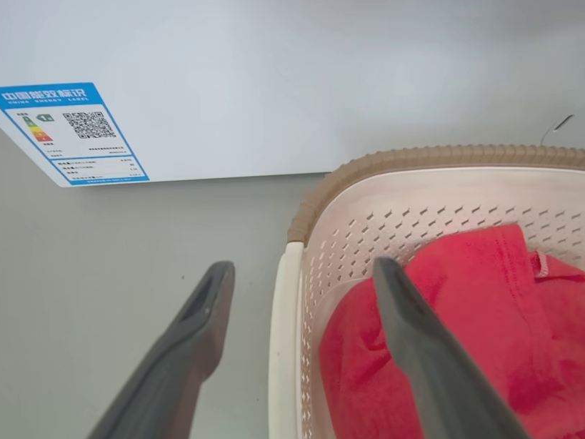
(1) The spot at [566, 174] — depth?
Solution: 20.7cm or so.
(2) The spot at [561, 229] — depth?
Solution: 24.1cm or so.
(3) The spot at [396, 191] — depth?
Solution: 21.6cm or so.
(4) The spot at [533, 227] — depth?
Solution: 24.6cm or so.
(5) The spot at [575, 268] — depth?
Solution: 25.2cm or so.
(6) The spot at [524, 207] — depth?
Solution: 23.3cm or so.
